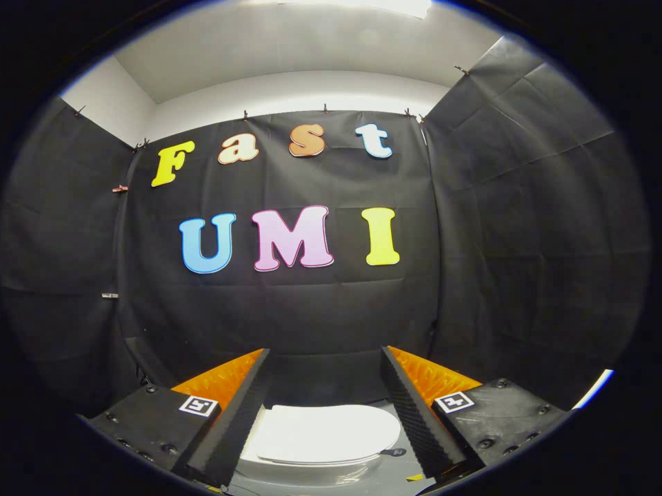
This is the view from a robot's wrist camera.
Q: Depth-wise, point (x=485, y=212) or point (x=181, y=198): which comes first?
A) point (x=485, y=212) B) point (x=181, y=198)
A: A
Q: Answer this for the image: point (x=360, y=189) closer to the camera than point (x=263, y=286)?
A) No B) Yes
A: A
Q: Tell me how far into the scene point (x=203, y=302) sits, measured from the camera.
A) 91.7 cm B) 54.1 cm
A: A
Q: In this photo, does point (x=296, y=204) lie less than 50 cm from the point the shot was taken from?
A) No B) Yes
A: A
Q: Find the distance between point (x=205, y=251) and the camera.
A) 96.4 cm B) 44.6 cm C) 9.6 cm D) 20.7 cm
A: A
